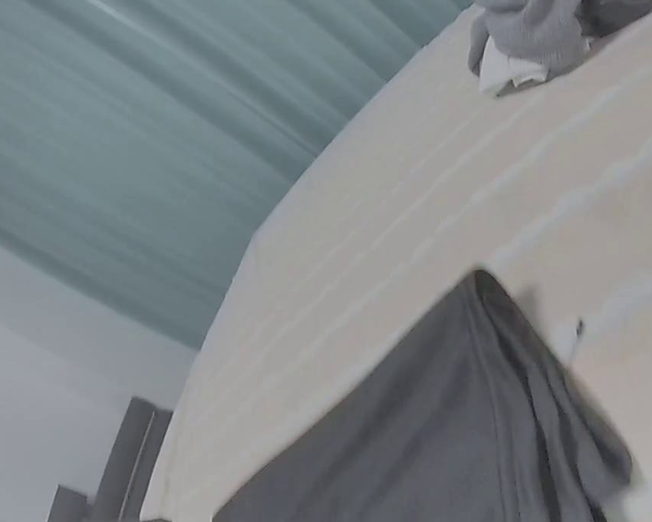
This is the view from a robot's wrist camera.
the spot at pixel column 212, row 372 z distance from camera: 0.81 m
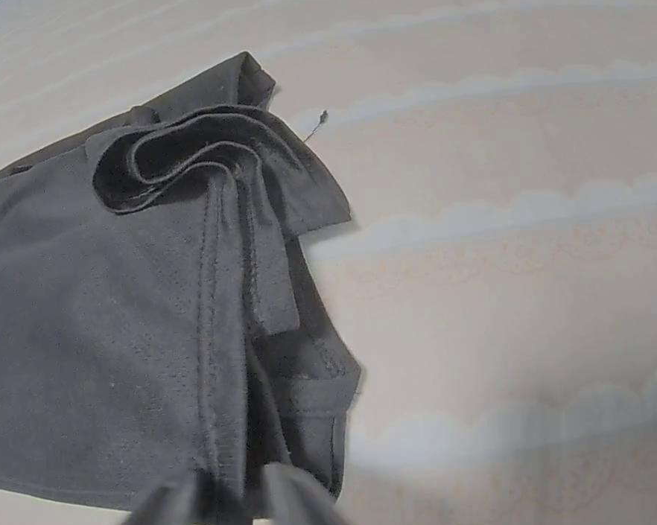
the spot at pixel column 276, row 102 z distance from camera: 0.20 m
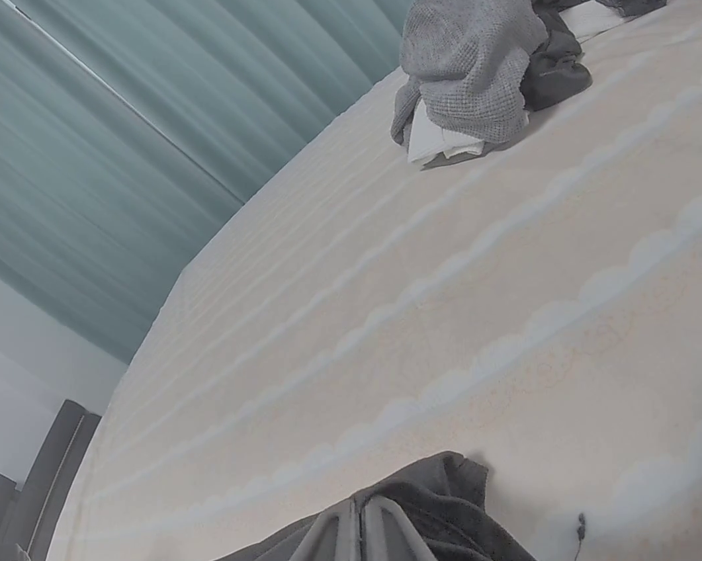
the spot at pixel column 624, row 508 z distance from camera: 0.07 m
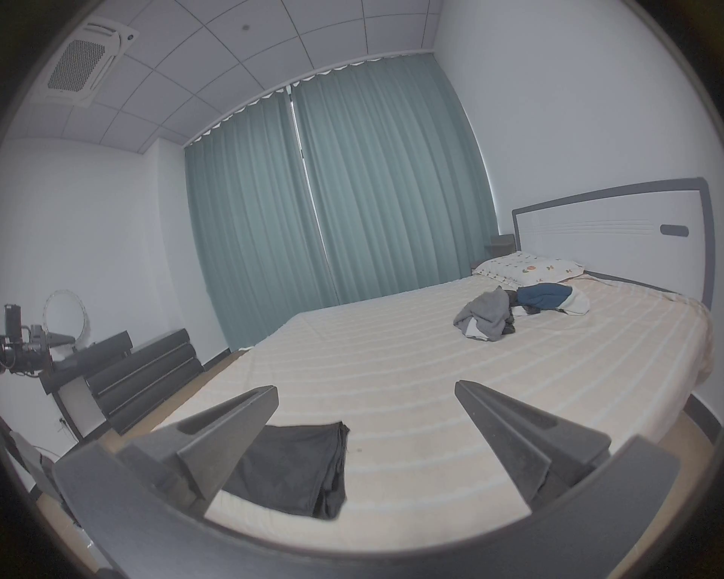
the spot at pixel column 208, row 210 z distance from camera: 1.85 m
